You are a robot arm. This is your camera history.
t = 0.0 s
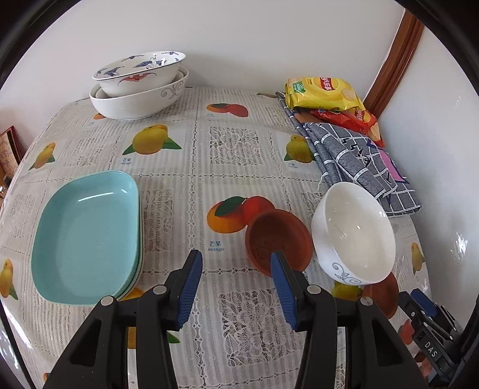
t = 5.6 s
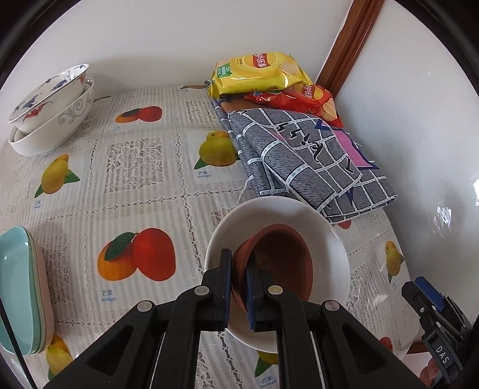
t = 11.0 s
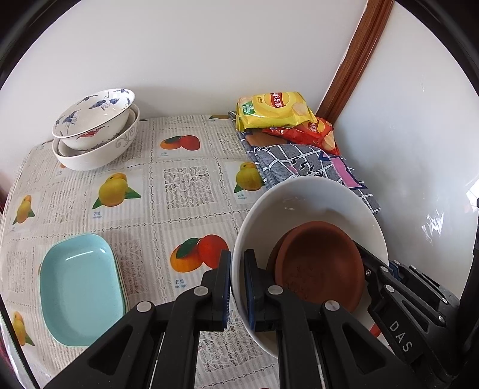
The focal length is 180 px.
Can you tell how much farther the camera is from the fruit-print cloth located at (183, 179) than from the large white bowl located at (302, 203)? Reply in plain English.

The fruit-print cloth located at (183, 179) sits 17.4 cm further back.

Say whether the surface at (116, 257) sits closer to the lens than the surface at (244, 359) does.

No.

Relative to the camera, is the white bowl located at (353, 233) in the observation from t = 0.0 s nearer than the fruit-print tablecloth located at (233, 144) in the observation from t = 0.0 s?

Yes.

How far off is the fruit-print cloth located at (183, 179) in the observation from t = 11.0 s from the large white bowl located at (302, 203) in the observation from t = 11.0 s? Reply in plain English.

About 22.7 cm apart.

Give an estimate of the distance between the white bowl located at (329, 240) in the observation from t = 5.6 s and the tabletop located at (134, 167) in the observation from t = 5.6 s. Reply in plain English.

Somewhere around 22.8 cm.

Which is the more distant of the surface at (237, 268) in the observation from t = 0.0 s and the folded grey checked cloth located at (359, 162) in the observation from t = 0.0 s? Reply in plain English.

The folded grey checked cloth located at (359, 162) in the observation from t = 0.0 s.

